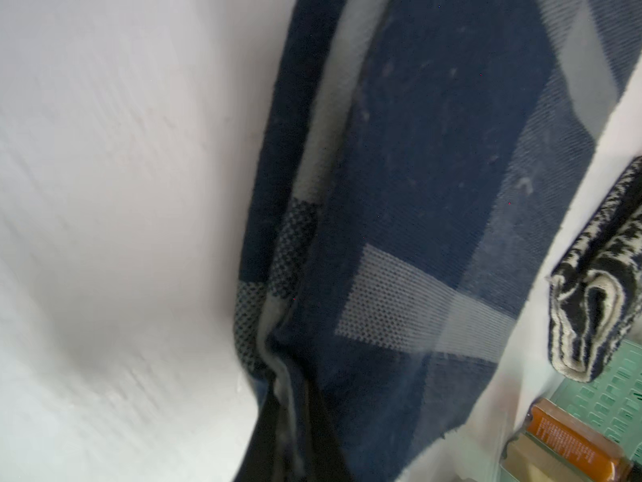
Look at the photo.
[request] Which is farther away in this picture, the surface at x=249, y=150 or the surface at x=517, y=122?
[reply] the surface at x=517, y=122
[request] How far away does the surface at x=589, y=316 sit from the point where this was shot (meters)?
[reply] 0.311 meters
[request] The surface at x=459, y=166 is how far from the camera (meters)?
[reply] 0.106 meters
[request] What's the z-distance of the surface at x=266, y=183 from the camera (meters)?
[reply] 0.086 meters
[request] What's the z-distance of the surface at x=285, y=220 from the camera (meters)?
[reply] 0.082 meters
